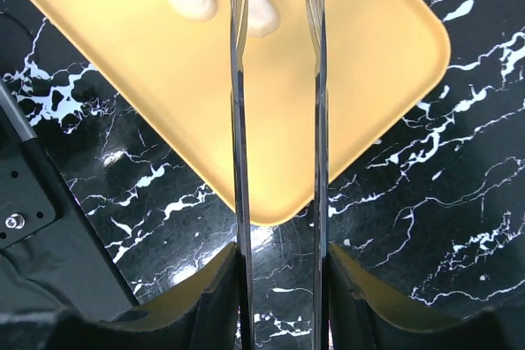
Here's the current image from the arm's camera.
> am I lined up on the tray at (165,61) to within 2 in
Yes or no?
No
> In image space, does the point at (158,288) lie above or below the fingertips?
Below
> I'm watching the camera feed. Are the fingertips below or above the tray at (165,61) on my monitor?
Below
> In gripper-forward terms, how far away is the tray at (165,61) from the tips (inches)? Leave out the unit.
7.6
